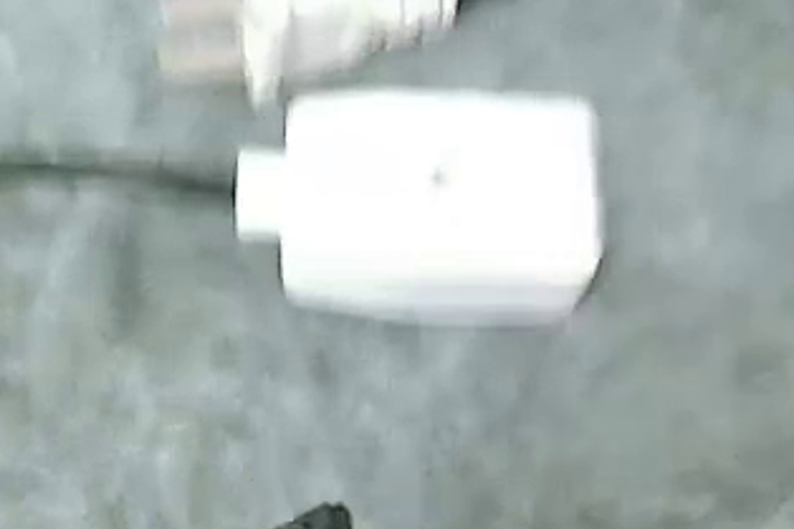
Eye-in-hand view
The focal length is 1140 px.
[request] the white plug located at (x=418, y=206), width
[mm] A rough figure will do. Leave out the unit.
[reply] 37
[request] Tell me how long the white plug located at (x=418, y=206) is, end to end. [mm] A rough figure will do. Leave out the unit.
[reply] 56
